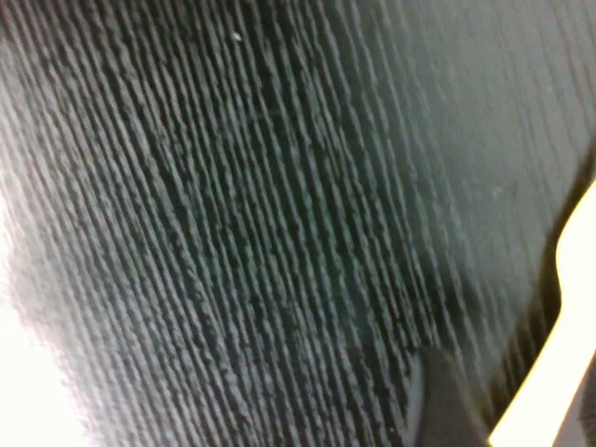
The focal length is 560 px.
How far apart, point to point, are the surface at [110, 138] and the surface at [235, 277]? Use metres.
0.053 metres
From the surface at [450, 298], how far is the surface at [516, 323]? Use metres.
0.021 metres
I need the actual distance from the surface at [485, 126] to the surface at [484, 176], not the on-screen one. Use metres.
0.014 metres
